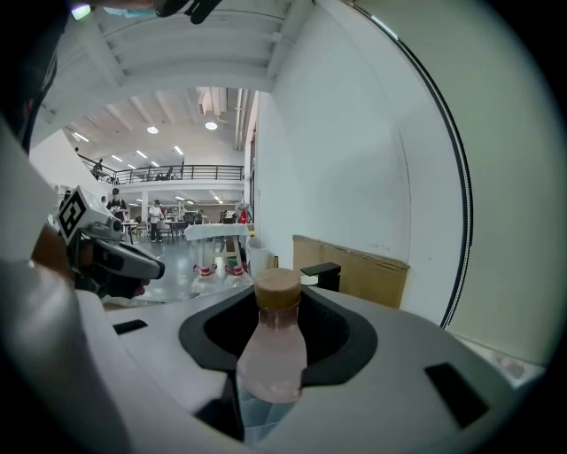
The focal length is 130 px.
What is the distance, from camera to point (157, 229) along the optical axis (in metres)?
3.54

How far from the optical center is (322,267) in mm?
328

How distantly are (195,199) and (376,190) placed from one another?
280.29 inches

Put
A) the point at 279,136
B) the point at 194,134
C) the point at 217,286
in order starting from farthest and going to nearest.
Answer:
the point at 194,134
the point at 279,136
the point at 217,286

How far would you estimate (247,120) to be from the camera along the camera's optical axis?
4.25 metres

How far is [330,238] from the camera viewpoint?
488 millimetres

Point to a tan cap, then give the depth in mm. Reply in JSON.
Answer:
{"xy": [276, 288], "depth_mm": 81}

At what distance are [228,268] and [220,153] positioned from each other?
20.588ft

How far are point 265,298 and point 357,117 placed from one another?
0.52 meters

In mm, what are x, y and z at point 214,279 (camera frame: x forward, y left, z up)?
(946, 528, -441)

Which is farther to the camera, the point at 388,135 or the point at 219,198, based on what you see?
the point at 219,198

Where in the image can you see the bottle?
[271, 355]

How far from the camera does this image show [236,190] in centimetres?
614.0

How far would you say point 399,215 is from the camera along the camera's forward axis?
0.24 m

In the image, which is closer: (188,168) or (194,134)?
(194,134)

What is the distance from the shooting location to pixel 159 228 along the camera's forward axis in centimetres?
359.2

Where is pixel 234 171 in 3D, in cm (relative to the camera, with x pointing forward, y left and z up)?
(603.7, 230.3, 252.3)

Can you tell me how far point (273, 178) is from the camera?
4.238 ft

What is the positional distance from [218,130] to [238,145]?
117.5cm
